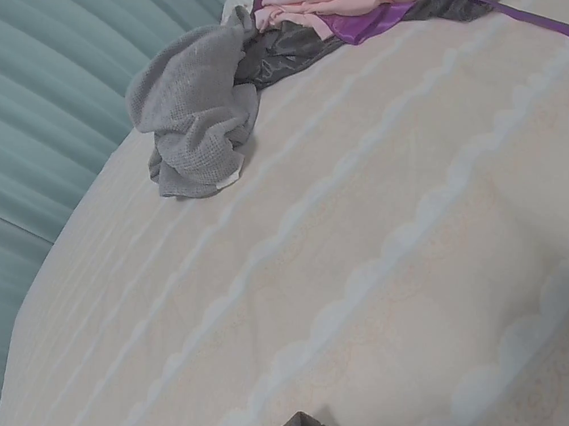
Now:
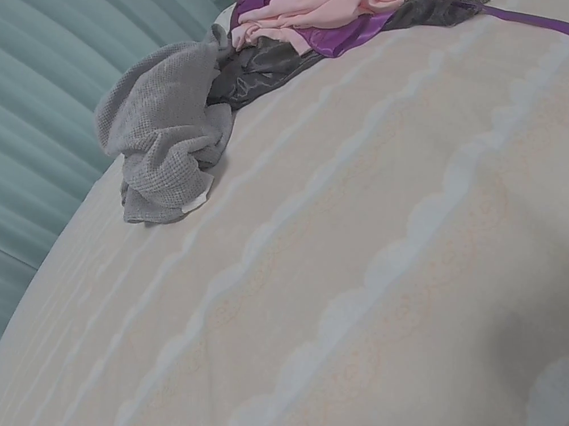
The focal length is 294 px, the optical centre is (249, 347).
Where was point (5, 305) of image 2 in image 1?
[21, 277]
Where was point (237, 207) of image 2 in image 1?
[270, 187]
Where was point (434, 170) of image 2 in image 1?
[440, 165]
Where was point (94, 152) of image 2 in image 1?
[110, 125]
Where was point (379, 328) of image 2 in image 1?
[391, 289]
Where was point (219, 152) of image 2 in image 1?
[247, 132]
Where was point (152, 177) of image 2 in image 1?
[191, 156]
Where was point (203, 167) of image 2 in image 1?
[234, 147]
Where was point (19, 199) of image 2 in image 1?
[34, 173]
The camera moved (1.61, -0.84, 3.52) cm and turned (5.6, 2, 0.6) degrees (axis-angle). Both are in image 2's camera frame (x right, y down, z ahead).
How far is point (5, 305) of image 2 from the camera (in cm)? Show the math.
Match in image 1: (21, 277)
Lens distortion: too large to triangulate
Estimated depth ~ 135.1 cm
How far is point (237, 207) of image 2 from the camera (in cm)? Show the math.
Match in image 1: (270, 187)
Lens distortion: too large to triangulate
Estimated depth ~ 19.8 cm
